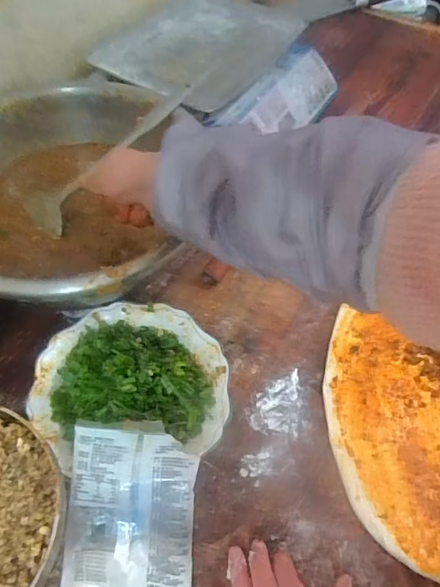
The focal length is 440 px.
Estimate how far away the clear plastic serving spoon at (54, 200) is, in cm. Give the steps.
Opposite edges: (193, 82), (51, 237)
Real size across the line of sight: about 26.0 cm
Size in the image = sqrt((193 - 51)^2 + (237 - 82)^2) = 210 px
Depth = focal length * real size / size in the image = 440 * 26.0 / 210 = 54.5 cm
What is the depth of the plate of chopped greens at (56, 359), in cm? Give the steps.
Opposite edges: (26, 400), (229, 398)
Real size across the line of sight: about 21.3 cm
Size in the image = sqrt((229 - 26)^2 + (400 - 398)^2) = 203 px
Depth = focal length * real size / size in the image = 440 * 21.3 / 203 = 46.2 cm
